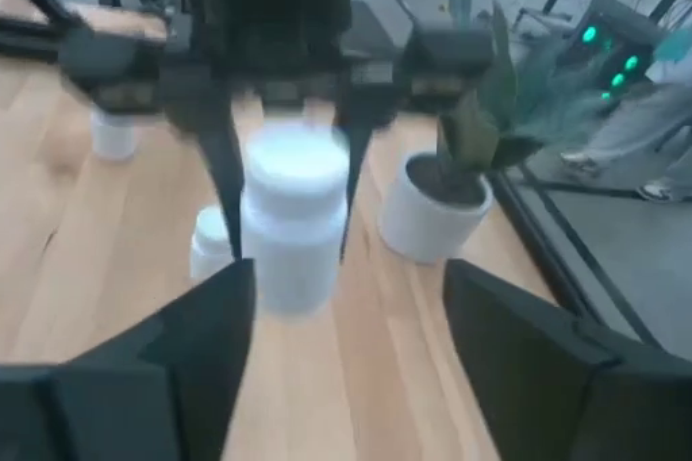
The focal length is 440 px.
The white bottle near (296, 168) is roughly 1.4 inches across.
From one end to the other, the white bottle near (296, 168) is roughly 2.9 inches.
From where the picture was taken, the white bottle near (296, 168) is about 5.5 inches away.
